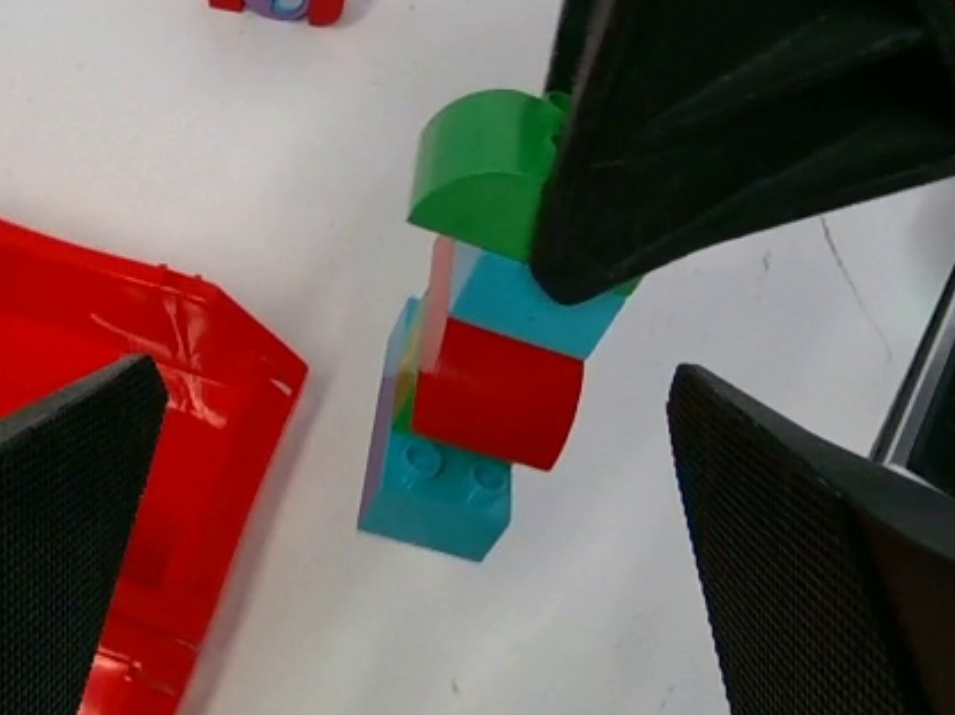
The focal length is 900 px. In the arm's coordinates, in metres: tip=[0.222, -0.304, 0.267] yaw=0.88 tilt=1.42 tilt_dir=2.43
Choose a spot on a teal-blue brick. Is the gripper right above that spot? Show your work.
Teal-blue brick: pixel (498, 296)
Spot straight below the gripper: (388, 467)
Error right in the picture ~ 0.017 m
Error up in the picture ~ 0.025 m
Picture right, in the arm's axes = (cos(yaw), sin(yaw)) = (cos(0.88), sin(0.88)) = (0.637, 0.771)
Picture up, in the arm's axes = (-sin(yaw), cos(yaw)) = (-0.771, 0.637)
Move = error right * picture right + error up * picture up = 0.017 * (0.637, 0.771) + 0.025 * (-0.771, 0.637) = (-0.008, 0.029) m
New position = tip + move = (0.222, -0.304) + (-0.008, 0.029) = (0.214, -0.275) m
Distance to move = sqrt((-0.008)**2 + 0.029**2) = 0.030 m
Lined up (within 0.02 m)? 0.030 >= 0.02, so no
